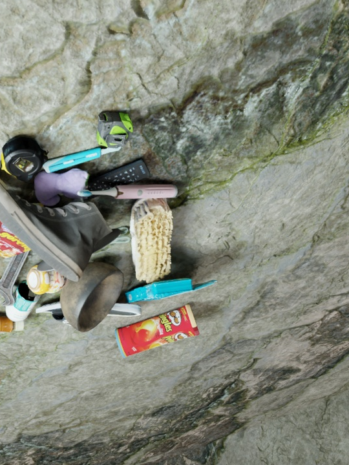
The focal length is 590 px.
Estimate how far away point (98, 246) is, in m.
1.14
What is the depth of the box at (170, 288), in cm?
138.6
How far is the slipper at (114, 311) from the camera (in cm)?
142.8
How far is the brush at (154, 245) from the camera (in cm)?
125.6
